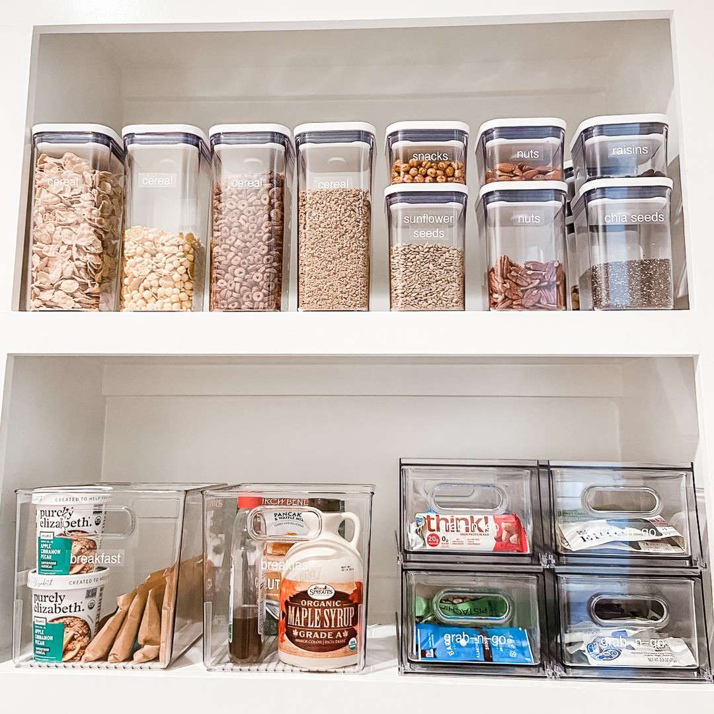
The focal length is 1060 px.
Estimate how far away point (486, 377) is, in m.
1.626
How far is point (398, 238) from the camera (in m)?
1.366
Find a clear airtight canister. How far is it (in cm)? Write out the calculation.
Pixel: (250, 215)
Edge pixels: (248, 310), (252, 124)
Size in pixels = √((252 - 248)² + (310 - 124)²) = 186 px
Actual size ≈ 23.9 cm
Distance from the camera = focal length × actual size / size in pixels = 1060 × 23.9 / 186 = 136.2 cm
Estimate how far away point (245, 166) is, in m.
1.377
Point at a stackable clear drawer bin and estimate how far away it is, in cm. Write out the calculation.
Pixel: (108, 576)
Edge pixels: (12, 652), (206, 484)
Size in pixels = √((206 - 12)² + (652 - 484)²) = 257 px
Actual size ≈ 31.7 cm
Distance from the camera = focal length × actual size / size in pixels = 1060 × 31.7 / 257 = 130.7 cm
